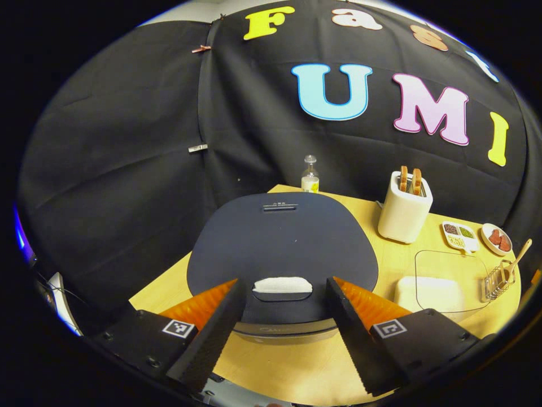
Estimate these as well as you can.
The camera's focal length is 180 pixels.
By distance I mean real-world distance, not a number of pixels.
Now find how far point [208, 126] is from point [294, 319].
Estimated: 0.959 m.
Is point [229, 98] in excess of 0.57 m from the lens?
Yes
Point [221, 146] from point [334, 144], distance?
Looks like 0.551 m.
